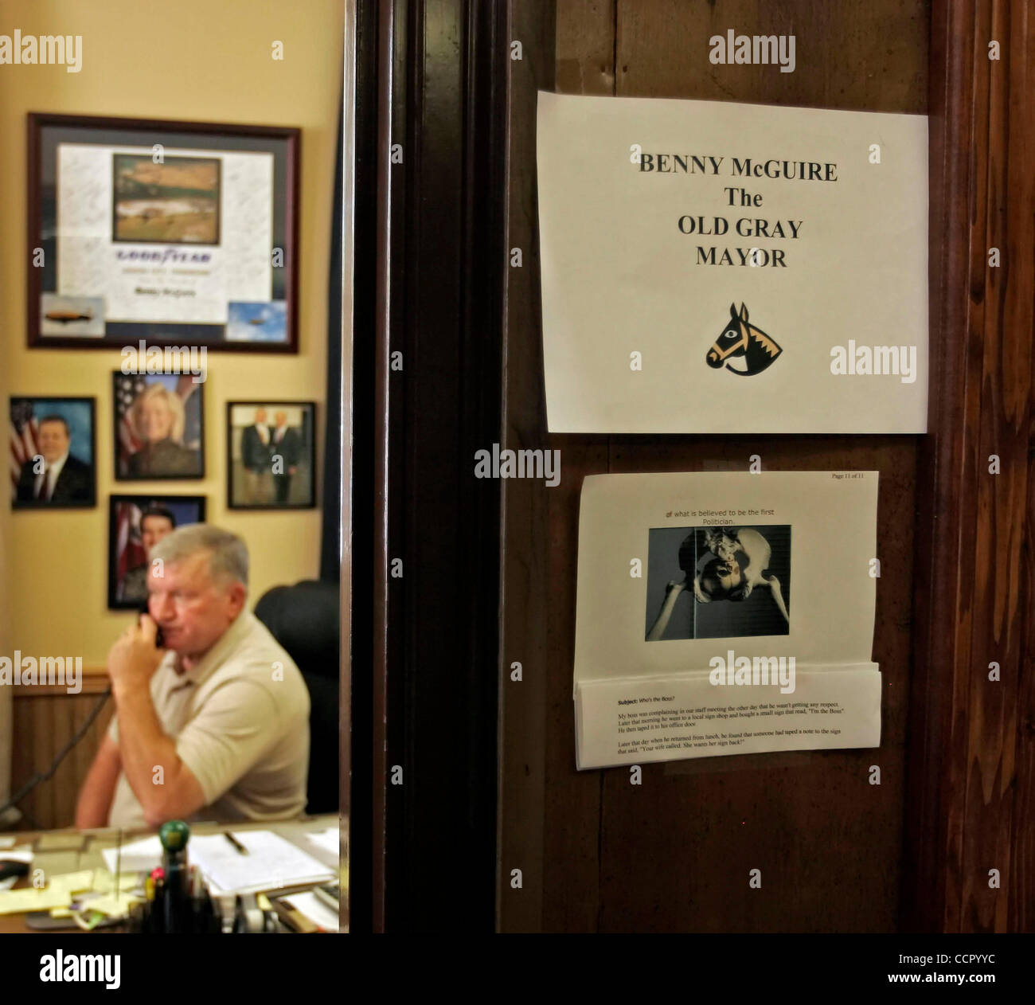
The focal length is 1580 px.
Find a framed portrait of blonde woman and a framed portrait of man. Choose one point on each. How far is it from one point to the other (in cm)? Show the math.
Framed portrait of blonde woman: at (158, 427), depth ≈ 386.6 cm
Framed portrait of man: at (140, 541), depth ≈ 388.0 cm
Offset across the image ≈ 28.3 cm
Depth offset = 388.0 - 386.6 = 1.4 cm
Total distance = √(offset across the image² + depth offset²) = √(28.3² + 1.4²) = 28.3 cm
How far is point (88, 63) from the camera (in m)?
3.800
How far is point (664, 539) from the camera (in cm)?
217.3
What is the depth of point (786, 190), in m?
2.168
